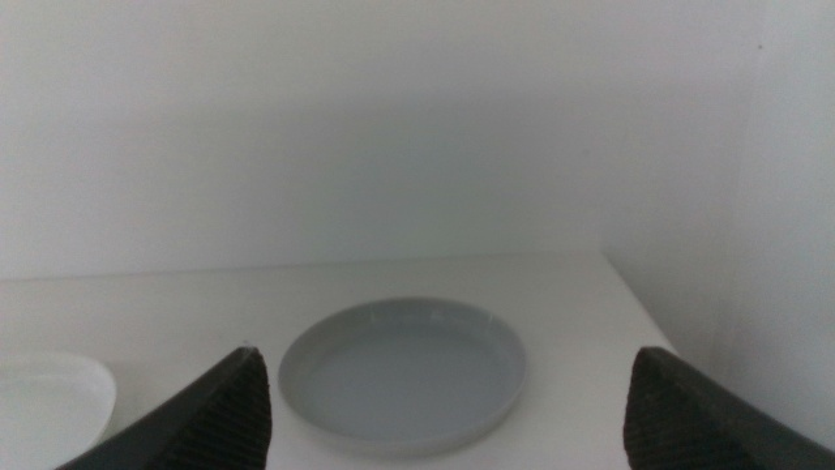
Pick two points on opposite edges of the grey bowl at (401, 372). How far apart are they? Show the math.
Actual span ≈ 18.4 cm
Edges: (278, 376), (525, 376)
Apparent span = 525 − 278 = 247 px
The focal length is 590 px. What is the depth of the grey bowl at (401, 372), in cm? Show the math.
Depth = focal length × actual span / apparent span = 590 × 18.4 / 247 = 44.0 cm
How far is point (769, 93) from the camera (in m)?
0.579
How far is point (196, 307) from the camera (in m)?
0.597
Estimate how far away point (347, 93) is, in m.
0.602
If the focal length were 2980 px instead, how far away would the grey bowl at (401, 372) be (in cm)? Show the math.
Depth = focal length × actual span / apparent span = 2980 × 18.4 / 247 = 222.0 cm
